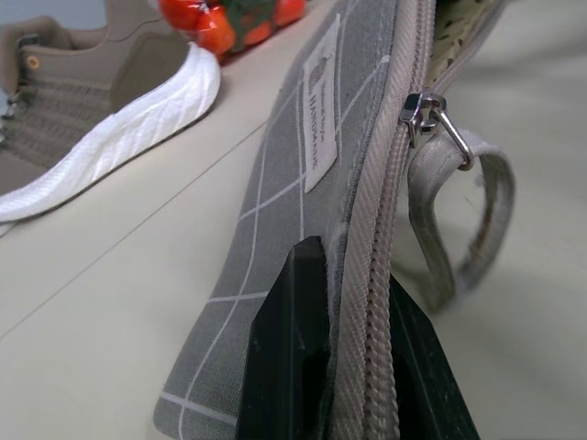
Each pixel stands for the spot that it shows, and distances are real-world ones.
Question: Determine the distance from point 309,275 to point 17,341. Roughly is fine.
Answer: A straight line from point 309,275 to point 17,341 would be 22 cm long.

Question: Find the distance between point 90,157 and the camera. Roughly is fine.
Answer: The depth at point 90,157 is 30 cm.

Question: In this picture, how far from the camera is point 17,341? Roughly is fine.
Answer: Relative to the camera, point 17,341 sits at a depth of 20 cm.

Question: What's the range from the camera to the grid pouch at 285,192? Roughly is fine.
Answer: The grid pouch at 285,192 appears at a camera distance of 13 cm.

